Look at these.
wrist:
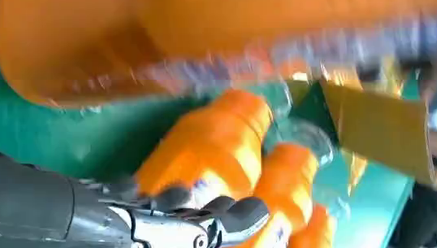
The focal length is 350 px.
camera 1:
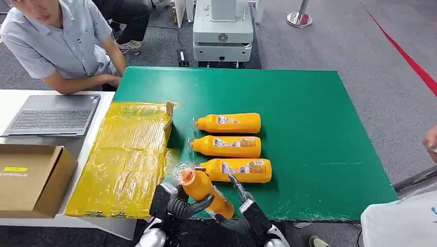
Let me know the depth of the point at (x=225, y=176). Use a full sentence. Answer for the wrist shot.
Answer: The z-distance from the camera to the point at (x=225, y=176) is 10.1 in.
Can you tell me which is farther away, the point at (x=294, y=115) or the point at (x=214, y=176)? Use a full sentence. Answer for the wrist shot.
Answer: Depth comparison of the point at (x=294, y=115) and the point at (x=214, y=176): the farther is the point at (x=294, y=115).
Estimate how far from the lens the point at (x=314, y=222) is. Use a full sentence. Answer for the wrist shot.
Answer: The picture puts the point at (x=314, y=222) at a depth of 16.7 in.
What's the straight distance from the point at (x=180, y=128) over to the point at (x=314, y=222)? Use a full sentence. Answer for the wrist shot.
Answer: The Euclidean distance from the point at (x=180, y=128) to the point at (x=314, y=222) measures 9.4 in.
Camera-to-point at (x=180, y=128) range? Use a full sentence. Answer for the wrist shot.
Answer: Seen from the camera, the point at (x=180, y=128) lies at a depth of 10.3 in.
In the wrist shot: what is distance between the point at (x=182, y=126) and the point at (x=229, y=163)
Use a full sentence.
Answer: The vector from the point at (x=182, y=126) to the point at (x=229, y=163) has a length of 1.7 in.
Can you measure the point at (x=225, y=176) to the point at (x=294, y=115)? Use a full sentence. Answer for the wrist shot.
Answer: As the crow flies, the point at (x=225, y=176) to the point at (x=294, y=115) is 8.3 in.
